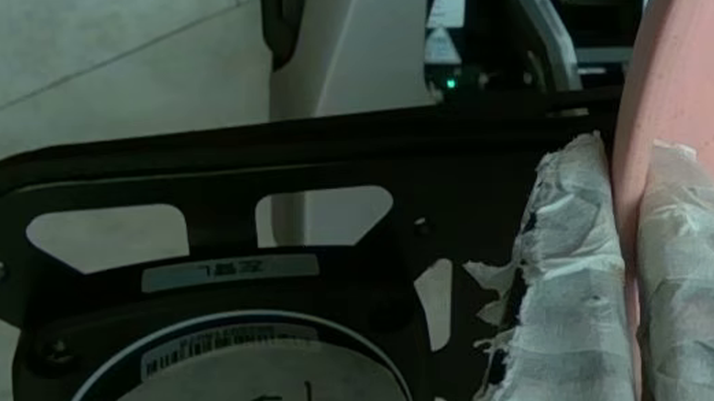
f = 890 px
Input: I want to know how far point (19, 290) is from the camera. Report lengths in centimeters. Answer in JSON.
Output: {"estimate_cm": 23}
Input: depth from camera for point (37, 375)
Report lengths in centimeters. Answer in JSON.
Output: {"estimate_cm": 21}
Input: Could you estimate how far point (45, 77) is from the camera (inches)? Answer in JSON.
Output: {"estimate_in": 41}
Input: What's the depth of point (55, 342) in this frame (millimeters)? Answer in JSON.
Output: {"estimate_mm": 215}
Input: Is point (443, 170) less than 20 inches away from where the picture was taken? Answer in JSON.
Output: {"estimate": true}
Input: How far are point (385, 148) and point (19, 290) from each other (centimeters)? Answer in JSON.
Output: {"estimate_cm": 9}
